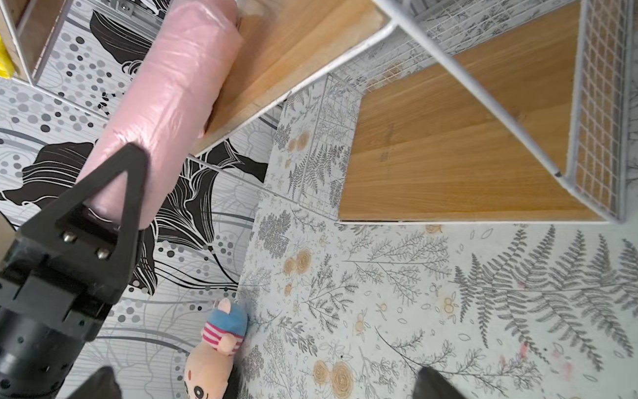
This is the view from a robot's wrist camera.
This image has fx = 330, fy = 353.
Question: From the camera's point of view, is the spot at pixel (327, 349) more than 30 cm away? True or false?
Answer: true

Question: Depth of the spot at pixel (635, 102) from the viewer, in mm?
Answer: 295 mm

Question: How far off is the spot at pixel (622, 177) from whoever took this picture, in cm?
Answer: 28.5 cm

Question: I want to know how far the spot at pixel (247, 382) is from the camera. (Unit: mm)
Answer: 573 mm

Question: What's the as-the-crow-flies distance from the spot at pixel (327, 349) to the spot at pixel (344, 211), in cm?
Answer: 17.8 cm

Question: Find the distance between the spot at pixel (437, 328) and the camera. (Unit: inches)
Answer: 13.9 in

